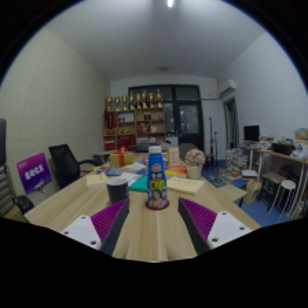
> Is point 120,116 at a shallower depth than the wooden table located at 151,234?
no
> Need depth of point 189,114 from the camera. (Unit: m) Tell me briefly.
Seen from the camera, point 189,114 lies at a depth of 3.474 meters.
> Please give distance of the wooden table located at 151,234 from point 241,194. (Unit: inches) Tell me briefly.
The distance separating the wooden table located at 151,234 and point 241,194 is roughly 39.9 inches.
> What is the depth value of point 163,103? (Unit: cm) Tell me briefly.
The estimated depth of point 163,103 from the camera is 343.0 centimeters.
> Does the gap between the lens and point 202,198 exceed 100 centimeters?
no
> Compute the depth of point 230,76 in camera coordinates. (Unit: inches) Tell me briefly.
The depth of point 230,76 is 88.9 inches.
